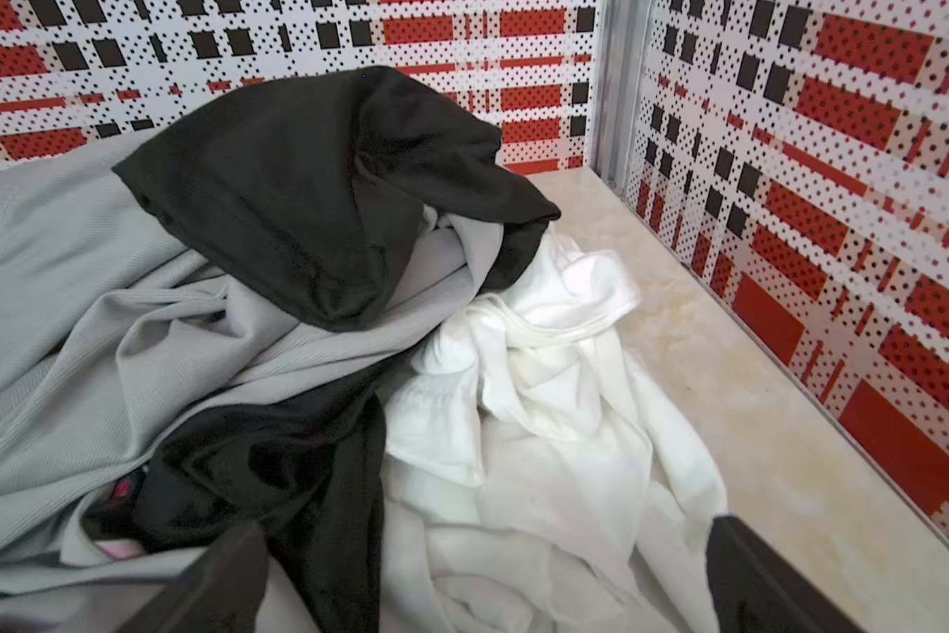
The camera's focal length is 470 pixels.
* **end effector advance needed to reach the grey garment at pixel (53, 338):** 8 cm.
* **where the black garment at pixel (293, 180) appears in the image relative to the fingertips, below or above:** Above.
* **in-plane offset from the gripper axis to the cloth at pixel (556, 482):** Right: 3 cm and down: 7 cm.
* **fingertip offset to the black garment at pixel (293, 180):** Left: 8 cm, up: 4 cm and forward: 12 cm.
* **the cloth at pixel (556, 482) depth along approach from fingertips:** 7 cm.
